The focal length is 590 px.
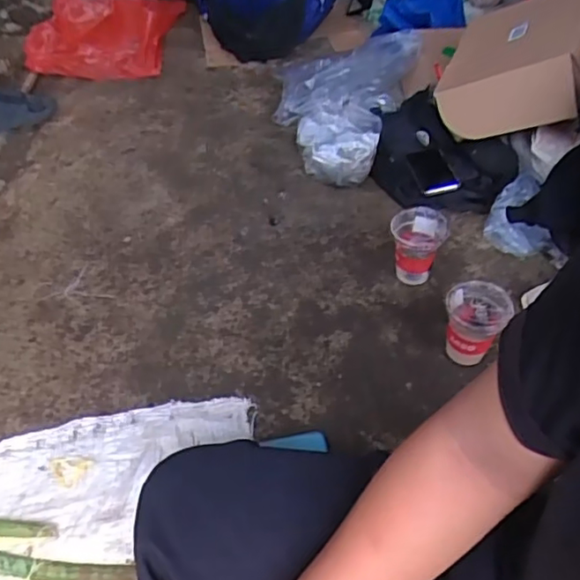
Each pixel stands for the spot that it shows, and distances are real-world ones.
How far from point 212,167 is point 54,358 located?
21.80 inches

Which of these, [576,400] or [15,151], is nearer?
[576,400]

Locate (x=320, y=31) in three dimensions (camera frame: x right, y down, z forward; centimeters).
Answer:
(9.5, -81.0, 184.3)

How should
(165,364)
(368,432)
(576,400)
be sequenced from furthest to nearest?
(165,364)
(368,432)
(576,400)

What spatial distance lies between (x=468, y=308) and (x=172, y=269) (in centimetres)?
52.3

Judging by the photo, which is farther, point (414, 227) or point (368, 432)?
point (414, 227)

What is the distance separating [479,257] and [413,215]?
0.607 ft

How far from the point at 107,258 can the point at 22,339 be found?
0.690 ft

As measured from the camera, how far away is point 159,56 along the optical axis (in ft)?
5.410

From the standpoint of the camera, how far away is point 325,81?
136.2cm

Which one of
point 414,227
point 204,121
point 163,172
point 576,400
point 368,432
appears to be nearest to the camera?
point 576,400

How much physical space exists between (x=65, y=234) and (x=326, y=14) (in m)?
1.204

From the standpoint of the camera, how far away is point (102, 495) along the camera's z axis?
775 mm

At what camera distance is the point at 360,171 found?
1.244 meters

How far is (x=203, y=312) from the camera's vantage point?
100.5 centimetres

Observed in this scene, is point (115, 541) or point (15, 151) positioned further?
point (15, 151)

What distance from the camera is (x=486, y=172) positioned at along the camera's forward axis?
1.172 m

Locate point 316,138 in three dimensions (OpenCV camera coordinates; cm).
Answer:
(5.7, -31.8, 123.7)

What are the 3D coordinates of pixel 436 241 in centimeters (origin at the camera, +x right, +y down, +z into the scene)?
(23.9, -8.0, 95.9)

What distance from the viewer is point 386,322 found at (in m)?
0.978

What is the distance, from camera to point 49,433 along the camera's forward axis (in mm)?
846

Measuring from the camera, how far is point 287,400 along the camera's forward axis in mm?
871

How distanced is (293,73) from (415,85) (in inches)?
11.75
